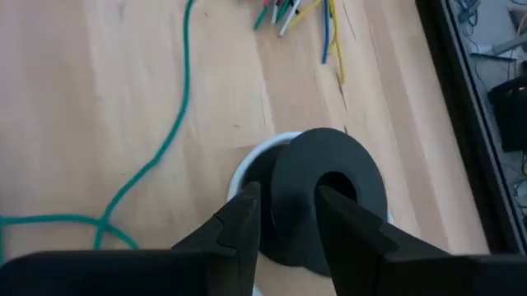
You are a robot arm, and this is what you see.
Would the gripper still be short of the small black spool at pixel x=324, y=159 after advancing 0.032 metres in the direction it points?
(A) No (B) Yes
(A) No
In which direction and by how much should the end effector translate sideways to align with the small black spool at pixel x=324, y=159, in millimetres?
Right: 17 millimetres.
